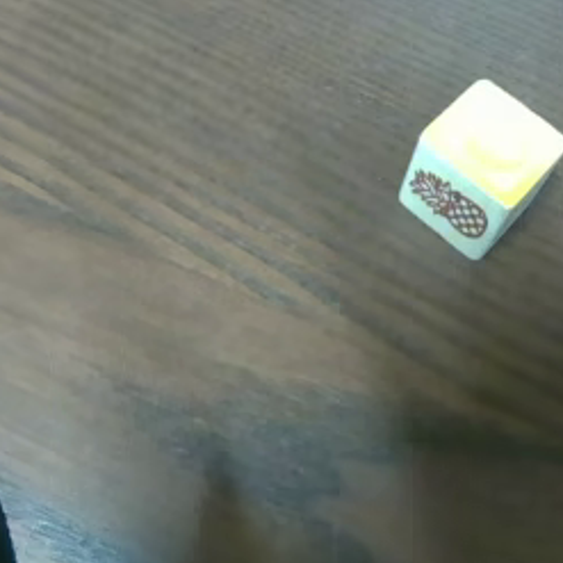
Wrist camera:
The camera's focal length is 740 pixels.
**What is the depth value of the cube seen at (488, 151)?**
~18.4 cm.

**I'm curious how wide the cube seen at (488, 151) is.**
~3.0 cm.

